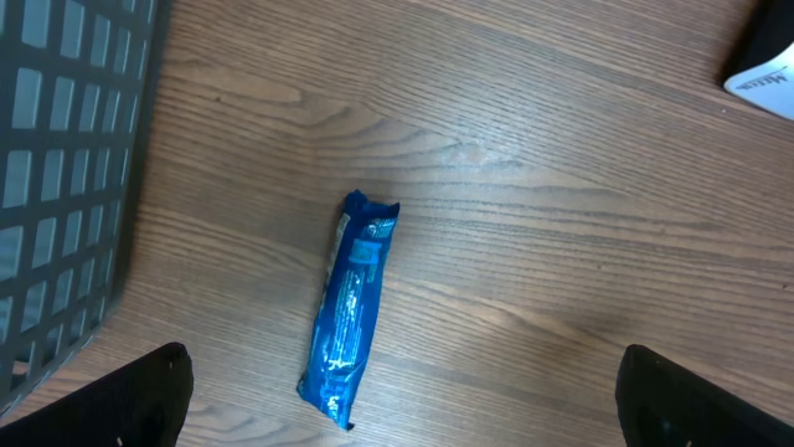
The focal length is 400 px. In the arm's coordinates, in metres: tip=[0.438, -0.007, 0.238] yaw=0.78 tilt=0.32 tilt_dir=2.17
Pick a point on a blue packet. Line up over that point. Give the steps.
Blue packet: at (354, 279)
Where the gripper would land: (381, 230)
Offset right in the picture ≈ -0.020 m
Offset up in the picture ≈ -0.037 m
Picture right, in the arm's axes = (cos(yaw), sin(yaw)) = (cos(0.78), sin(0.78)) = (0.711, 0.703)
Picture up, in the arm's axes = (-sin(yaw), cos(yaw)) = (-0.703, 0.711)
Move = offset right · picture right + offset up · picture up = -0.020 · (0.711, 0.703) + (-0.037) · (-0.703, 0.711) = (0.012, -0.040) m
New position = tip + move = (0.438, -0.007) + (0.012, -0.040) = (0.450, -0.047) m
Distance to move = √(0.012² + (-0.040)²) = 0.042 m
Lined up already (within 0.02 m)? 0.042 ≥ 0.02, so no
